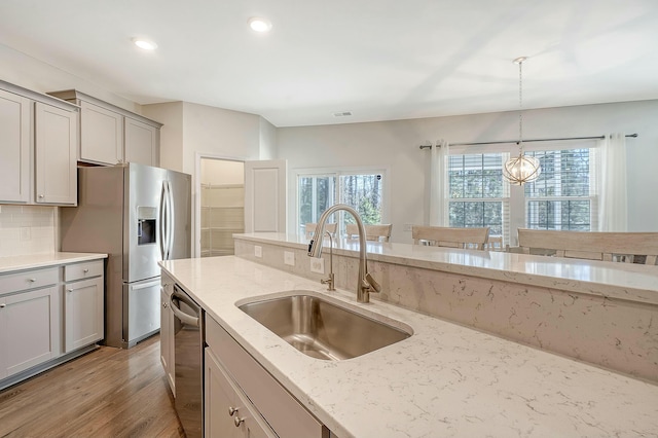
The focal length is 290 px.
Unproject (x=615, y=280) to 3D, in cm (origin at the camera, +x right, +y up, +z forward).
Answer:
(69, -15, 71)

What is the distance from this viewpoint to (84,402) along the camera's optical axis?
6.47ft

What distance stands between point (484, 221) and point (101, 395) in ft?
15.6

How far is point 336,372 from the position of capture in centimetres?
65

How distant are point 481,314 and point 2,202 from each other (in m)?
3.33

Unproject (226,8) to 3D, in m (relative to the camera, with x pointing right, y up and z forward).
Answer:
(-0.75, 1.53, 2.15)

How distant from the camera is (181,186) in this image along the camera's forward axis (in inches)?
136

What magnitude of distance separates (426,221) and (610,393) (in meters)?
4.14

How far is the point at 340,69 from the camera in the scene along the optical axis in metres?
3.09

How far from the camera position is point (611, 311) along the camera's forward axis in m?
0.67

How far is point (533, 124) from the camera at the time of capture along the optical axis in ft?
13.9

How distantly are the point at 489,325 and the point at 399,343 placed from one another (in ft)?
0.97

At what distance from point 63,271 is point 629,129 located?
21.5ft

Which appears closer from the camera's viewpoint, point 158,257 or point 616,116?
point 158,257

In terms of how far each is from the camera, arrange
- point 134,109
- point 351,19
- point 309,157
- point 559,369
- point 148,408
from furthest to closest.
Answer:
point 309,157 → point 134,109 → point 351,19 → point 148,408 → point 559,369

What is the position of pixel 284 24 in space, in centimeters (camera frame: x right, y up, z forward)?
(-36, 155, 235)

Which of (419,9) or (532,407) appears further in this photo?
(419,9)

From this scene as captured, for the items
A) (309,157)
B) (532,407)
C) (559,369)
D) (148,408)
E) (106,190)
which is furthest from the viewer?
(309,157)

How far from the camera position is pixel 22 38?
2461 millimetres

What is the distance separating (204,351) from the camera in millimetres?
1199

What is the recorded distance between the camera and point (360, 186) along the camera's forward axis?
499 cm

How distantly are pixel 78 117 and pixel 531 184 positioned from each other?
557 centimetres
